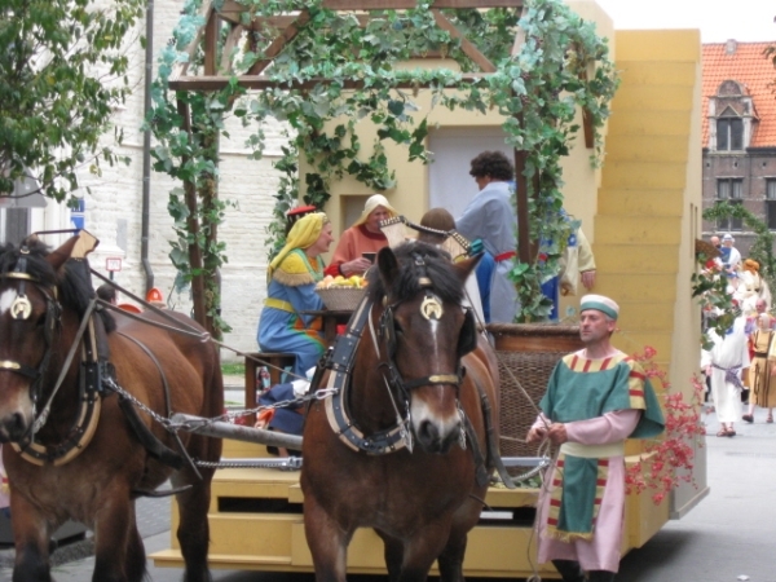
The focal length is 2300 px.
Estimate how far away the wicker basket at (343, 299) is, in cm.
1298.8
